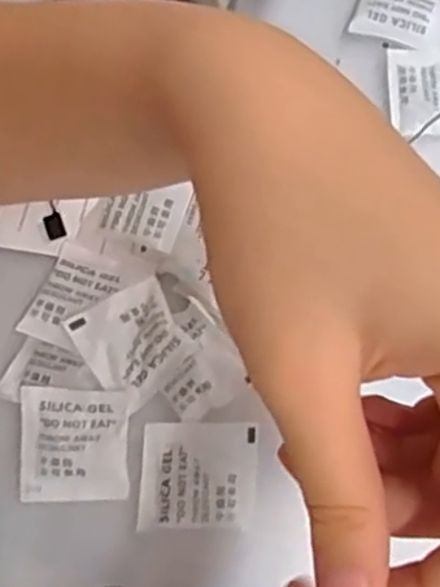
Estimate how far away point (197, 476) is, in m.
0.27
